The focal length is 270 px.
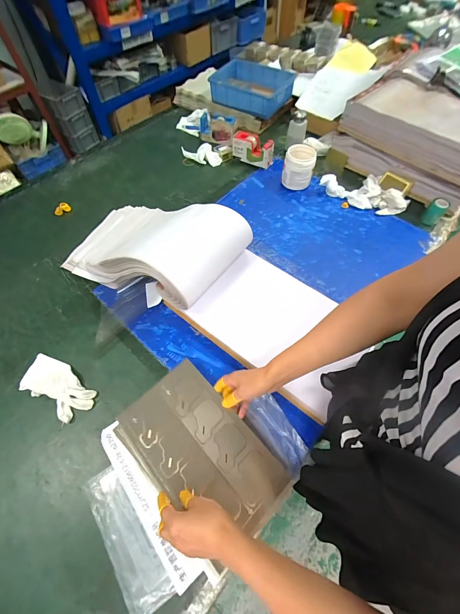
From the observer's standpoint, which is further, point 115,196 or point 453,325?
point 115,196

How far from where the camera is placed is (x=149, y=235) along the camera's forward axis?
68.7 cm

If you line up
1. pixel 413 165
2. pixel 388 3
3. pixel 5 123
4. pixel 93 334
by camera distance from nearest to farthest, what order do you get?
pixel 93 334, pixel 413 165, pixel 5 123, pixel 388 3

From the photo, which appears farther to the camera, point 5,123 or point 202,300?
point 5,123

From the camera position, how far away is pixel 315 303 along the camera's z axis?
670 millimetres

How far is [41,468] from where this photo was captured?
0.515 m

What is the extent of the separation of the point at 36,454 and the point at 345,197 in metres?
1.069

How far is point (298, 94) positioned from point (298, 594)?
1467 mm

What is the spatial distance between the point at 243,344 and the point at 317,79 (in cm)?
114.3

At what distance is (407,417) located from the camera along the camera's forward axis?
278 millimetres

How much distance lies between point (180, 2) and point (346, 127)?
1456 millimetres

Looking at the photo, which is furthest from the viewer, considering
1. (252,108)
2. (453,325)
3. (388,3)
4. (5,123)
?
(388,3)

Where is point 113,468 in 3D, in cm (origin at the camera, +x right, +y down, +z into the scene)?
(-22.3, 30.8, 50.9)

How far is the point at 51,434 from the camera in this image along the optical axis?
0.543 m

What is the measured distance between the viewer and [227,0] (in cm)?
170.5

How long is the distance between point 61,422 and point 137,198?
66.9 cm

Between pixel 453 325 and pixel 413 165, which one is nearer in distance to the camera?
pixel 453 325

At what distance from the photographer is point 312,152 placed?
2.842 ft

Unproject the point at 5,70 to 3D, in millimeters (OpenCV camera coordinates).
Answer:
(-1180, -1247, 1407)

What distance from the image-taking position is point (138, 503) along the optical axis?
485 mm

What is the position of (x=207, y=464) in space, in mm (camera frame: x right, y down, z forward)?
(-42, 291, 495)

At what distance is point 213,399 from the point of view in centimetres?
53.4

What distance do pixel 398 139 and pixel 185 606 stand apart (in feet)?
3.997
